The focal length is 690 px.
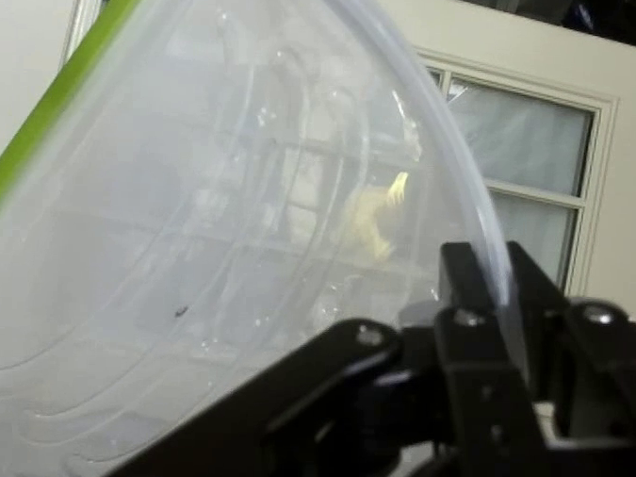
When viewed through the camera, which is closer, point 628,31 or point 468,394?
point 468,394

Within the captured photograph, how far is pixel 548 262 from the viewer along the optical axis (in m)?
1.291

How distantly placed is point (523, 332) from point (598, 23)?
2.056m

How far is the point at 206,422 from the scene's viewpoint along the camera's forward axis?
0.332ft

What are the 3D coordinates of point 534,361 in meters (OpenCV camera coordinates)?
(0.044, 0.025, 0.139)

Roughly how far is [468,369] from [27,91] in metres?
1.177

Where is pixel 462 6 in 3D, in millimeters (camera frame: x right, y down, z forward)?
(261, -421, 1215)

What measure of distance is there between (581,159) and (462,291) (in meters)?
1.239

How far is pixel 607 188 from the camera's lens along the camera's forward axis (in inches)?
49.56

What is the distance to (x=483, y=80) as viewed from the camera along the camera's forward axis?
1.225m

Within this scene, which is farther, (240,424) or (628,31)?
(628,31)

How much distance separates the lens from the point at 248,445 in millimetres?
96

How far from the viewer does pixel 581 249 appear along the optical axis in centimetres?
125.6

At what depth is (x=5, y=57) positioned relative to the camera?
1136 mm

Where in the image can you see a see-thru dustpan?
(245,172)

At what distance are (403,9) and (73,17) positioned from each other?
55.8 cm

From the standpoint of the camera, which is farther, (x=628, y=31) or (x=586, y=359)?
(x=628, y=31)

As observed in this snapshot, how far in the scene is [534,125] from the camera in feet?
4.146
